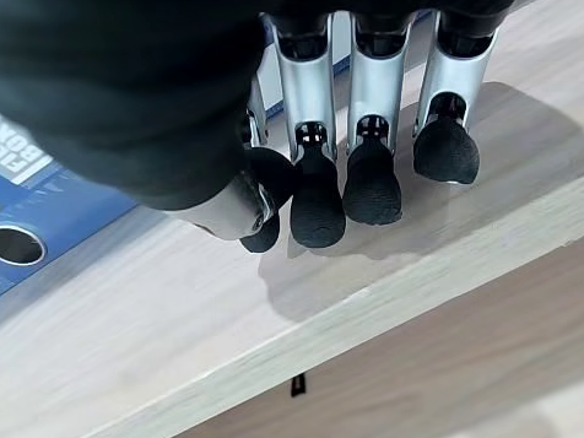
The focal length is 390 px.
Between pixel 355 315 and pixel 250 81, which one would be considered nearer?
pixel 250 81

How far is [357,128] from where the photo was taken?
0.378 feet

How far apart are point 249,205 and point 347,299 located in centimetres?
3.8

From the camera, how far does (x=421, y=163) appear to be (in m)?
0.105

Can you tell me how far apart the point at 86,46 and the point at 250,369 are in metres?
0.098

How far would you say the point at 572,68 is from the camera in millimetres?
113

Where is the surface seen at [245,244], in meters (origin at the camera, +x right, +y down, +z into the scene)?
(-0.014, 0.007, 0.114)

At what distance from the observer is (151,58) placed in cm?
4.6

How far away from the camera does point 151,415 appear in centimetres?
12.2

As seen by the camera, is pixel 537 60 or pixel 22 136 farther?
pixel 22 136

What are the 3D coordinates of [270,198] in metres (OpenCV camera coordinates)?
(-0.006, -0.006, 0.102)

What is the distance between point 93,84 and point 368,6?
0.052 m

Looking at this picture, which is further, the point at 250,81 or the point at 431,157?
the point at 431,157

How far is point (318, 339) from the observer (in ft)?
0.362

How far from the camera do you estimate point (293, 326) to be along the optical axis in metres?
0.106

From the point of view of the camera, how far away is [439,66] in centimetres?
10.3

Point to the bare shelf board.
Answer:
(166, 320)

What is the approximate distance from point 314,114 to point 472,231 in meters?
0.055
